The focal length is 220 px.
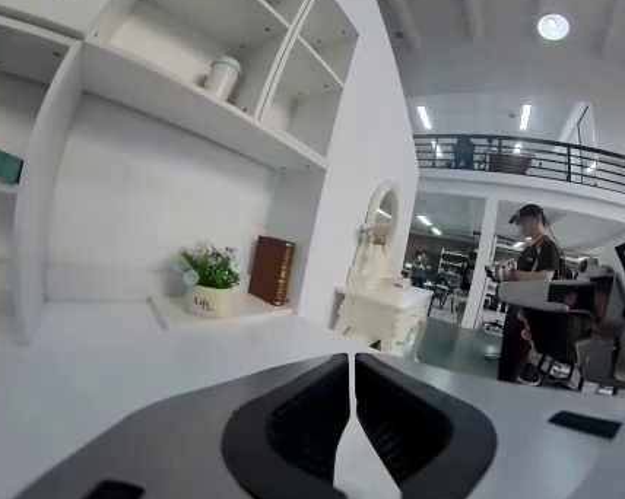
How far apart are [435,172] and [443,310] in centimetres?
262.2

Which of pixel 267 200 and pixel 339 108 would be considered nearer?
pixel 339 108

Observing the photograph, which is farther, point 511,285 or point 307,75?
point 307,75

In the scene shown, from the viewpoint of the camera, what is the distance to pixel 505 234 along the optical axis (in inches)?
145.88

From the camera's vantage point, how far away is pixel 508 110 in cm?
305.7

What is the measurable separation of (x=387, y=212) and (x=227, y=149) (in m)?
1.463

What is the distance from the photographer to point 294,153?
62.6 centimetres

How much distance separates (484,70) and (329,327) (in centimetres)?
551.5

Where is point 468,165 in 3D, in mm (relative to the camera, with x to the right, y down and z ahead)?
(2990, -1681, 3484)

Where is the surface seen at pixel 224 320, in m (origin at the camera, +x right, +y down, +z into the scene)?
(-0.232, 0.182, 0.555)

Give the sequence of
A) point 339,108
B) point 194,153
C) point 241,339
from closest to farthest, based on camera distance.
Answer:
1. point 241,339
2. point 194,153
3. point 339,108

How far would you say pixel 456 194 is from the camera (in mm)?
3382

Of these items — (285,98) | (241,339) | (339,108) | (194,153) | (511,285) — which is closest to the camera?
(511,285)

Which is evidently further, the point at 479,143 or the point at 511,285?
the point at 479,143

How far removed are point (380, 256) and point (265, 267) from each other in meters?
0.885

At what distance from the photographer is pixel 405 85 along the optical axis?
3.794 meters

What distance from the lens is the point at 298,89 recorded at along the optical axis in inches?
28.91

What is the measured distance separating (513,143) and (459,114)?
4.434ft

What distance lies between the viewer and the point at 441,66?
128.68 inches

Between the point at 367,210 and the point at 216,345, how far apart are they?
4.136 feet

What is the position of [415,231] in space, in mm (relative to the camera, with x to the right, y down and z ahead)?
(2064, -374, 4112)

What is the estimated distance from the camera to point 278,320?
26.44 inches

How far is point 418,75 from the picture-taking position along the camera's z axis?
3.569 meters
